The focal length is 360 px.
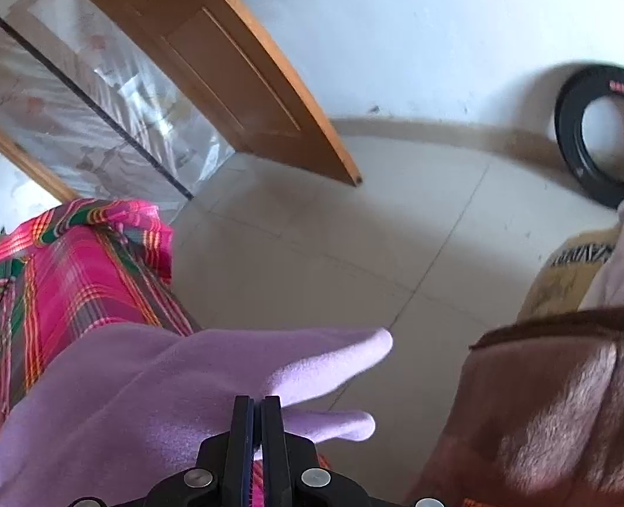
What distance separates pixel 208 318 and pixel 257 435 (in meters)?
1.224

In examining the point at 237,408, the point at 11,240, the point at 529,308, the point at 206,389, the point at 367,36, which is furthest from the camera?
the point at 367,36

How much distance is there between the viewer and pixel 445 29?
2.746ft

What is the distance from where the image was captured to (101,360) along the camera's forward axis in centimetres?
15.9

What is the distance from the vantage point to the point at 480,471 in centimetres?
26.4

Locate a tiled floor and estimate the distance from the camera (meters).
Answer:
(351, 249), 1.128 meters

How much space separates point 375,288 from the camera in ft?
3.259

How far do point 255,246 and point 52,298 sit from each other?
109.9 cm

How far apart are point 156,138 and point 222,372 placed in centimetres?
193.6

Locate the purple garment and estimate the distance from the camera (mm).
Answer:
(123, 419), 119 mm

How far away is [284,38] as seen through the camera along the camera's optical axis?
1271mm

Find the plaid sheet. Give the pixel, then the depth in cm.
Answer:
(52, 290), 29.5 cm

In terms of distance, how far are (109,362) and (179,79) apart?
183.7 cm

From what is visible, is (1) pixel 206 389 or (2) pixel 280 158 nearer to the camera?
(1) pixel 206 389

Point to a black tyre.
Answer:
[620,138]

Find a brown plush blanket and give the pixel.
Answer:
(603, 448)

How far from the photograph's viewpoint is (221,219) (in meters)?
1.649

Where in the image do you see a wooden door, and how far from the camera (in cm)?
(205, 56), 120.9 cm

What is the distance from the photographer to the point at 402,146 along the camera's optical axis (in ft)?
4.319

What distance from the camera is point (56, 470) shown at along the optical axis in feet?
0.359

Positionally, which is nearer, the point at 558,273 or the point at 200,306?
the point at 558,273

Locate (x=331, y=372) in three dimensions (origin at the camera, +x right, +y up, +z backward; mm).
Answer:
(8, -48, -141)

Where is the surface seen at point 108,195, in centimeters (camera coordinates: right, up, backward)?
(-102.9, 33.3, -164.0)
